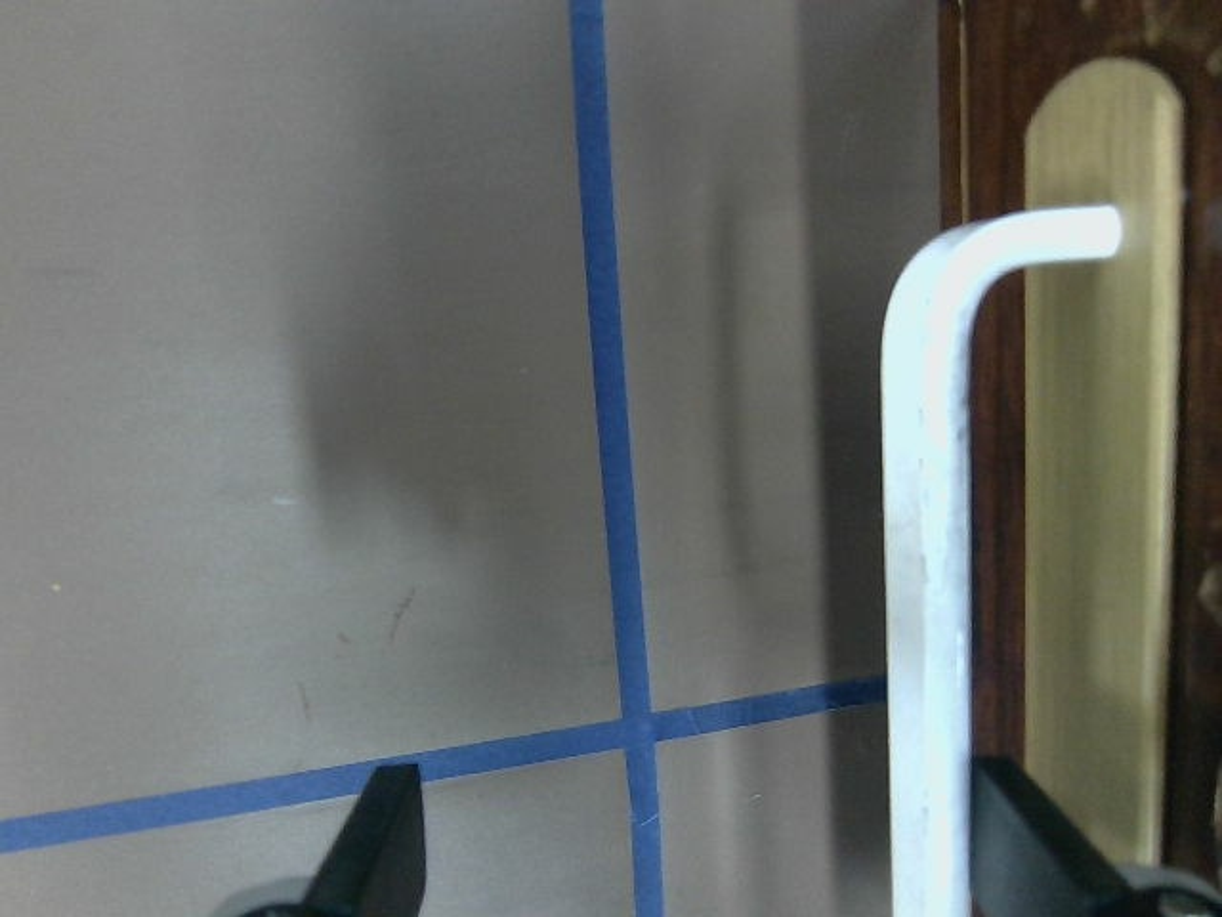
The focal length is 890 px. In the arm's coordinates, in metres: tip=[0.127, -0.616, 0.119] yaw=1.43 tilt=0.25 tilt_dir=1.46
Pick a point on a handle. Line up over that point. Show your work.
Handle: at (927, 575)
Where the gripper would land: (561, 603)
Error right in the picture ≈ 0.035 m
Error up in the picture ≈ 0.040 m
Picture right, in the arm's axes = (cos(yaw), sin(yaw)) = (cos(1.43), sin(1.43)) = (0.140, 0.990)
Picture up, in the arm's axes = (-sin(yaw), cos(yaw)) = (-0.990, 0.140)
Move = error right * picture right + error up * picture up = 0.035 * (0.140, 0.990) + 0.040 * (-0.990, 0.140) = (-0.035, 0.040) m
Target = tip + move = (0.127, -0.616) + (-0.035, 0.040) = (0.092, -0.576) m
Distance to move = sqrt((-0.035)^2 + 0.040^2) = 0.053 m
Lined up already (within 0.02 m)? 0.053 >= 0.02, so no
